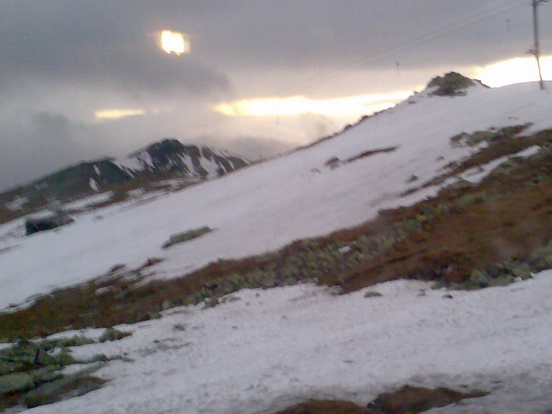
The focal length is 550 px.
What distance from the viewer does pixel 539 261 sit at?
1735cm

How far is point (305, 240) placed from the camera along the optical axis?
32778 mm

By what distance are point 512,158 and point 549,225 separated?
12.5 metres

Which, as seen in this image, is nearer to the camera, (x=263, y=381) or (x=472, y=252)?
(x=263, y=381)

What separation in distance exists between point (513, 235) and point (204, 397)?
44.8ft

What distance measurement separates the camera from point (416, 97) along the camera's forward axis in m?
73.2

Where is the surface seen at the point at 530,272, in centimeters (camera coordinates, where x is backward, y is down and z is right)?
(-1680, 202, 788)

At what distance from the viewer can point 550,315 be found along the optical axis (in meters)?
13.1

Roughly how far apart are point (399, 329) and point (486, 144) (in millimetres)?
27863

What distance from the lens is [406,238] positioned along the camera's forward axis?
2566 centimetres

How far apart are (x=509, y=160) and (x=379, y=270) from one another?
13791 millimetres

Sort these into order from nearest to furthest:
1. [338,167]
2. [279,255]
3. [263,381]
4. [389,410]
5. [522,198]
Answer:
[389,410] → [263,381] → [522,198] → [279,255] → [338,167]

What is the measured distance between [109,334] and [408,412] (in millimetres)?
14568

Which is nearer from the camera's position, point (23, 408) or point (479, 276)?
point (23, 408)

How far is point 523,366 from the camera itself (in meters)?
10.1

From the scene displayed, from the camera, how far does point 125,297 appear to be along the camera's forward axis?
108 feet

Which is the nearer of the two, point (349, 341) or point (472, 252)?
point (349, 341)

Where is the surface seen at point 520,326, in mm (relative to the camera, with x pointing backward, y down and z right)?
(-12947, 2827, 5808)

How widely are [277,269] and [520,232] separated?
12.5 m

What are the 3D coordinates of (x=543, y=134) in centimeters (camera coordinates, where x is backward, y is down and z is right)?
(-3500, -476, 1744)

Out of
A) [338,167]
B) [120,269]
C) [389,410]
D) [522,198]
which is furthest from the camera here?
[338,167]

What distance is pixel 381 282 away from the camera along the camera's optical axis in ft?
67.8

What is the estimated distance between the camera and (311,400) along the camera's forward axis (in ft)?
34.0
